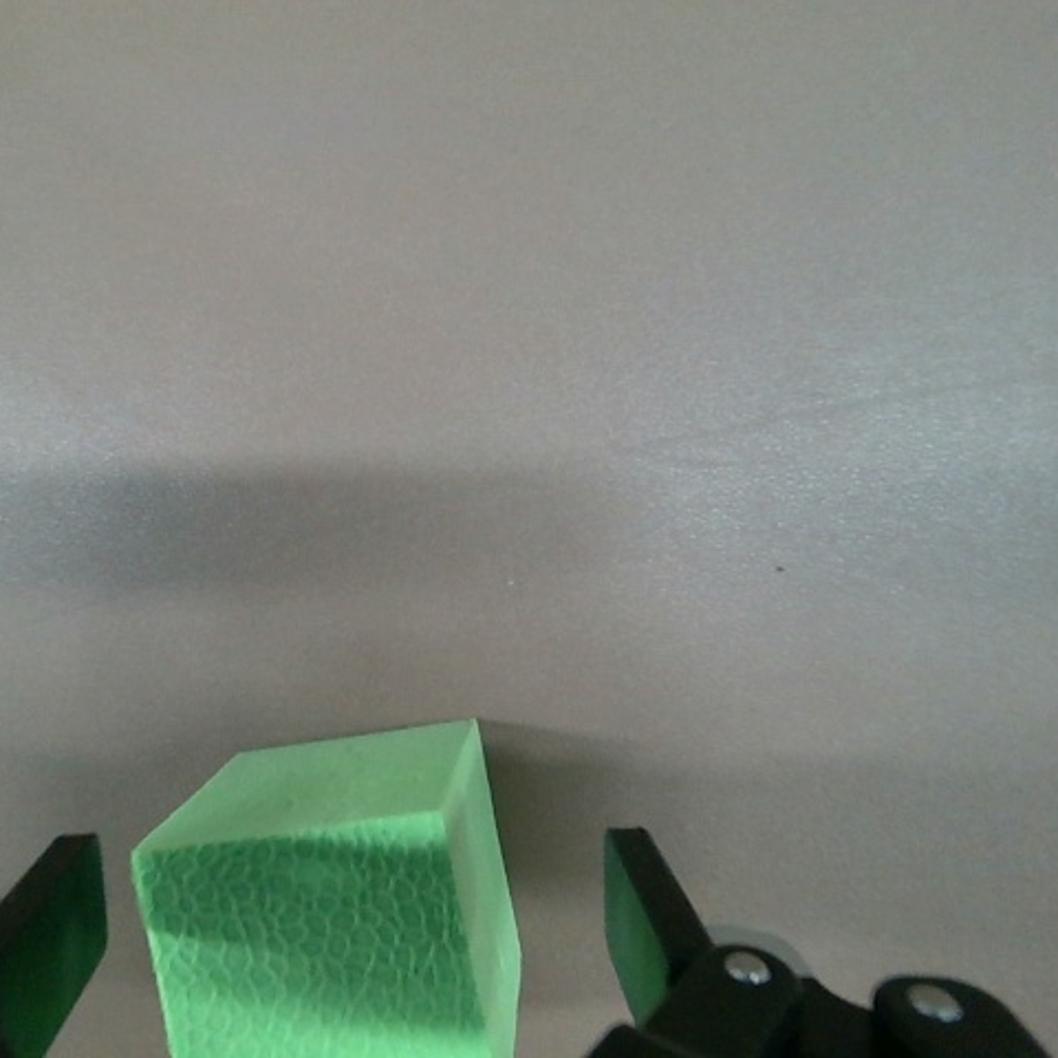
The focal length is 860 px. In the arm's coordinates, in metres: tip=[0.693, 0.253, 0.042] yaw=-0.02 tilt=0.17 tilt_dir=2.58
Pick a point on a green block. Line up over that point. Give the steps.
Green block: pixel (327, 902)
Going straight down, the gripper lands at: (357, 843)
Error right in the image ≈ -0.002 m
Error up in the image ≈ -0.004 m
Image right, in the arm's axes = (cos(yaw), sin(yaw)) = (cos(-0.02), sin(-0.02)) = (1.000, -0.020)
Image up, in the arm's axes = (-sin(yaw), cos(yaw)) = (0.020, 1.000)
Move = error right × image right + error up × image up = -0.002 × (1.000, -0.020) + (-0.004) × (0.020, 1.000) = (-0.002, -0.004) m
New position = tip + move = (0.693, 0.253) + (-0.002, -0.004) = (0.691, 0.249) m
Length of the move = √((-0.002)² + (-0.004)²) = 0.004 m
Lined up to begin with (within 0.02 m)? 0.004 < 0.02, so yes
